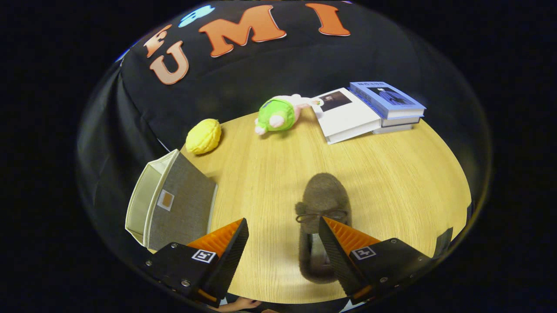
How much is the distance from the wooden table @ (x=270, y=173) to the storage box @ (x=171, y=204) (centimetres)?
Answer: approximately 25 cm
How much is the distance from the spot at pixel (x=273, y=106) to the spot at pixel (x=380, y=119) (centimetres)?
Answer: approximately 30 cm
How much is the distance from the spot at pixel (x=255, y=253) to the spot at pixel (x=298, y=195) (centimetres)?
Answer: approximately 17 cm
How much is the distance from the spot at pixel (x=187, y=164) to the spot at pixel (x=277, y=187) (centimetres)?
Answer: approximately 23 cm
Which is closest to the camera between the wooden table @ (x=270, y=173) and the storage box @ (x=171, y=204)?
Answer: the storage box
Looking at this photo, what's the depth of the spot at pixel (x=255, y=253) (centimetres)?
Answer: approximately 23 cm
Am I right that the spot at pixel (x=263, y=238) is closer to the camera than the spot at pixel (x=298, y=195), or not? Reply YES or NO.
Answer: YES
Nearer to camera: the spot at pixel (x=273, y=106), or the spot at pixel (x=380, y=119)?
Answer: the spot at pixel (x=380, y=119)
